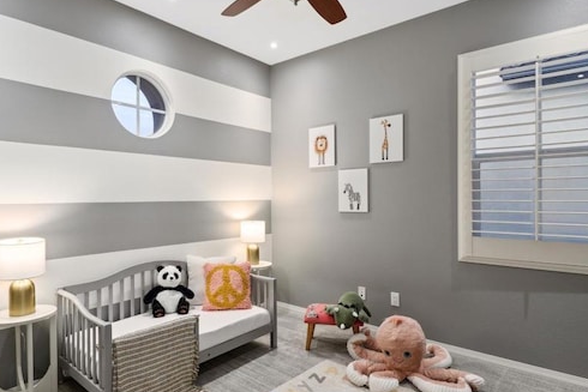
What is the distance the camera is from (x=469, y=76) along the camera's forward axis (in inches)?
118

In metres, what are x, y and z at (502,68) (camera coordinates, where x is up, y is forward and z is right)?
(0.95, 2.86, 1.55)

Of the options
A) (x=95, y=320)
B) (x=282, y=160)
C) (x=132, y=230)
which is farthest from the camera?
(x=282, y=160)

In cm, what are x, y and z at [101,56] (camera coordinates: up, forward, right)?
(108, 274, -150)

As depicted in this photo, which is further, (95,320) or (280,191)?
(280,191)

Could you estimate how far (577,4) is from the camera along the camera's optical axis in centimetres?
263

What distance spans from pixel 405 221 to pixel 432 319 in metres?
0.87

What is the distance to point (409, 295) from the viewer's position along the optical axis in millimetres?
3323

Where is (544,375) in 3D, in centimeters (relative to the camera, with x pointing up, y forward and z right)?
(-128, 271, 177)

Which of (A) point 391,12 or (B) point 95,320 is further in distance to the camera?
(A) point 391,12

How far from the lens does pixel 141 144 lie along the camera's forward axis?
3.00 metres

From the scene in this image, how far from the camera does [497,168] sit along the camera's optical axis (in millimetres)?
2861

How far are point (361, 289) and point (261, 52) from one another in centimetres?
268

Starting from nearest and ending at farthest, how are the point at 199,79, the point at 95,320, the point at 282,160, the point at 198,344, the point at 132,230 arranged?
the point at 95,320 → the point at 198,344 → the point at 132,230 → the point at 199,79 → the point at 282,160

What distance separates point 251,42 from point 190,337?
282 centimetres

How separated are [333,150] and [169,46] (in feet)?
6.05

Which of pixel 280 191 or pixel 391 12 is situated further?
pixel 280 191

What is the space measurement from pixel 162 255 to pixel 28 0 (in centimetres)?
211

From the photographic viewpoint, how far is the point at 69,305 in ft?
7.74

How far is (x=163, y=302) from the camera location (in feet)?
9.27

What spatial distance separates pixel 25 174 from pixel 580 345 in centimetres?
393

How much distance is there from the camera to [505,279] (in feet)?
9.44

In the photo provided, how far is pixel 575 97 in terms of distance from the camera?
2624 mm
